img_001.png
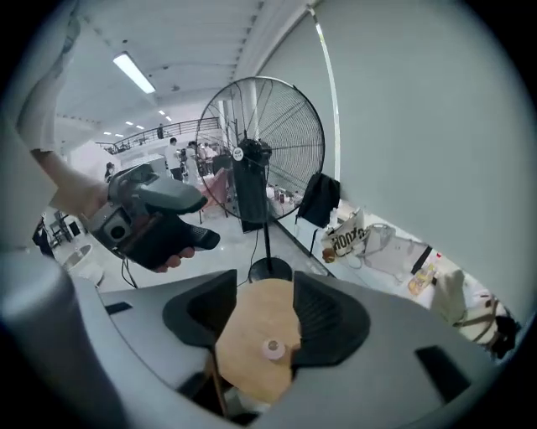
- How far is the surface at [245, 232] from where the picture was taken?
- 1.985 m.
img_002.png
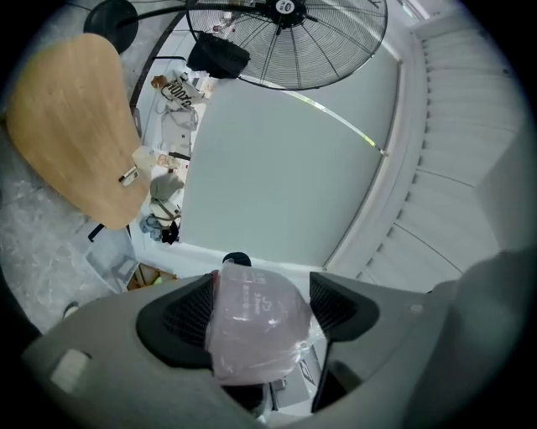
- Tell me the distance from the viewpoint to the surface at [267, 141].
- 1.001 m.
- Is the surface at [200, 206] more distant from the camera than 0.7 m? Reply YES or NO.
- YES.
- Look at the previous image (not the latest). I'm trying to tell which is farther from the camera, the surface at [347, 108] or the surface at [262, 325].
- The surface at [347, 108].
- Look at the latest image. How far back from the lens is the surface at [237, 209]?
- 1.170 m.
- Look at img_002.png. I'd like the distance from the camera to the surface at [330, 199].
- 1.234 m.
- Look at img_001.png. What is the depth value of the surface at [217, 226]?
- 2.156 m.
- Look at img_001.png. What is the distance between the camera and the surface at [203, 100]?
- 2.300 m.
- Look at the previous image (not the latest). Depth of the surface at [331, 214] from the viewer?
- 1.042 m.
